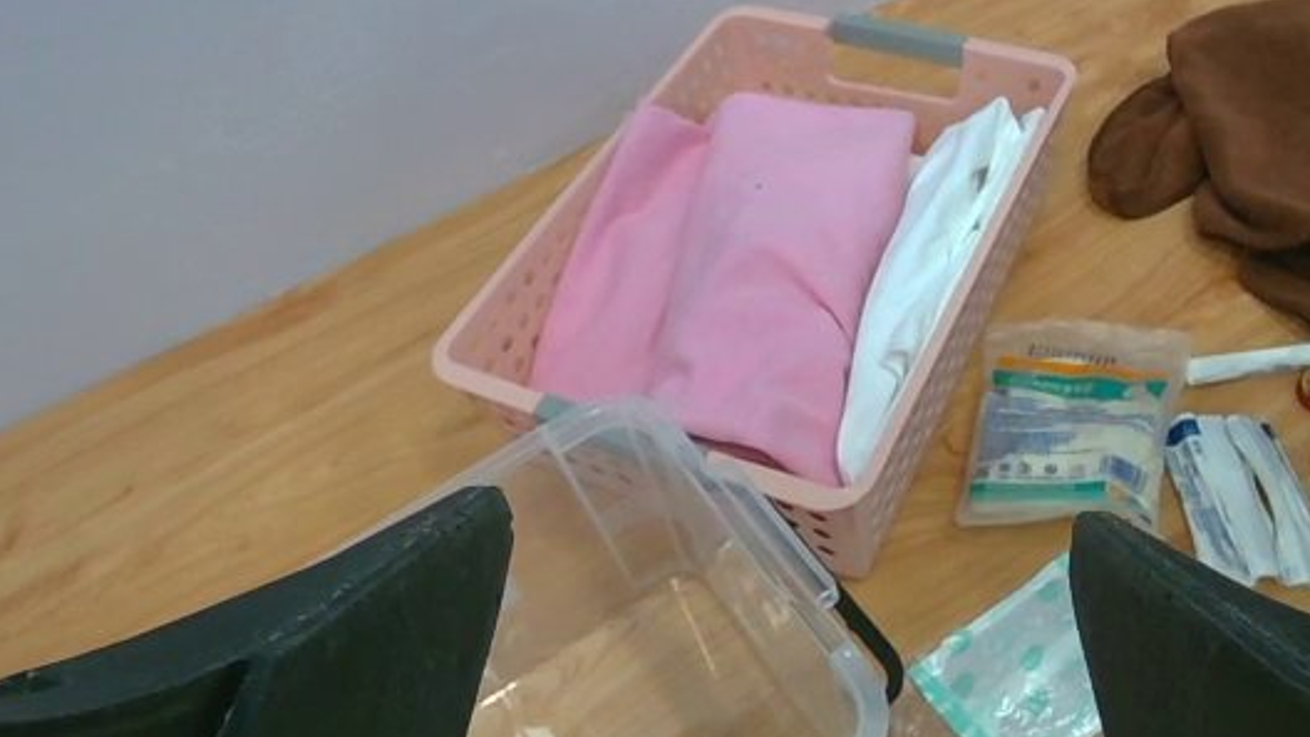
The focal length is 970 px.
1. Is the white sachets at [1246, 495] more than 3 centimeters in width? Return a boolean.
True
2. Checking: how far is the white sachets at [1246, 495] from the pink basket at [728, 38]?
37.1 centimeters
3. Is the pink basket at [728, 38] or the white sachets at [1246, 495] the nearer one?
The white sachets
